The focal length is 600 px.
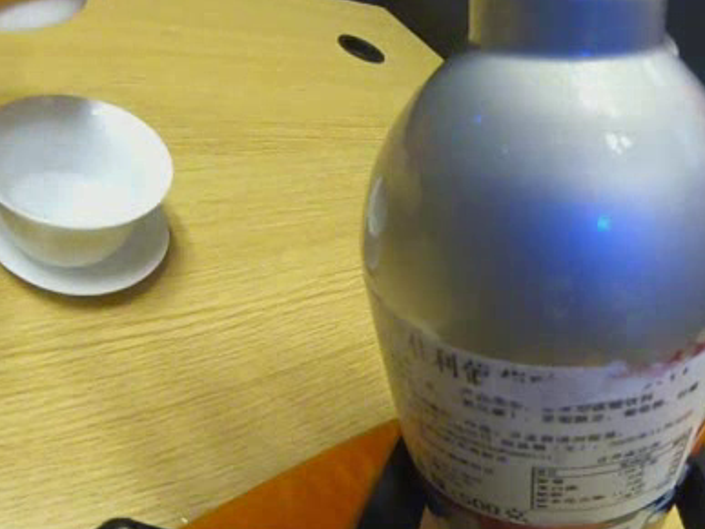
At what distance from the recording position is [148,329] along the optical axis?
24.5 centimetres

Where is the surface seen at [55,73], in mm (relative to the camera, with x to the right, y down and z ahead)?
(-221, -132, 355)

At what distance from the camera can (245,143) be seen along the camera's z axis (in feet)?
1.224

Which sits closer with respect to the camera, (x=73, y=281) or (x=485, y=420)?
(x=485, y=420)

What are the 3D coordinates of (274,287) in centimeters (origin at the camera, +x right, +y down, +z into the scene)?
(-4.0, 1.4, 29.2)

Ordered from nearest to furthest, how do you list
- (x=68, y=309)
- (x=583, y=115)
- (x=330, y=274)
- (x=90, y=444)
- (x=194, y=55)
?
(x=583, y=115) → (x=90, y=444) → (x=68, y=309) → (x=330, y=274) → (x=194, y=55)

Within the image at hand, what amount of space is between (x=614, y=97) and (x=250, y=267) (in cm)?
24.9

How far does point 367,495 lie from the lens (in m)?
0.116

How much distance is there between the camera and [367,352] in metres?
0.280

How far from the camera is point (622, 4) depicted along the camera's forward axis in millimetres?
61

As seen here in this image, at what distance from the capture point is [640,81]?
0.211 ft

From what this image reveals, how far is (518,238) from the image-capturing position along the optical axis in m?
0.067

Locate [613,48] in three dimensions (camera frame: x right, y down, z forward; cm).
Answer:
(3.2, -3.1, 6.4)

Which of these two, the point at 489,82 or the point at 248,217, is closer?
the point at 489,82

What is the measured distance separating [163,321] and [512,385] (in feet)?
0.676

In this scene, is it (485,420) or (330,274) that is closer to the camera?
(485,420)

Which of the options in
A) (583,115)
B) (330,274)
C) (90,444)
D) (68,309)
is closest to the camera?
(583,115)

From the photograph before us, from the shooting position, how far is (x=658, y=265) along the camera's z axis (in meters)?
0.063

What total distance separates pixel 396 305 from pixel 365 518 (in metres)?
0.055

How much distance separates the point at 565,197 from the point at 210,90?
386 mm

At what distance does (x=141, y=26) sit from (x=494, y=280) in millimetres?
476

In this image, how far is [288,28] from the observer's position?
536mm

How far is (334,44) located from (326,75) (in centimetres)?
8.1
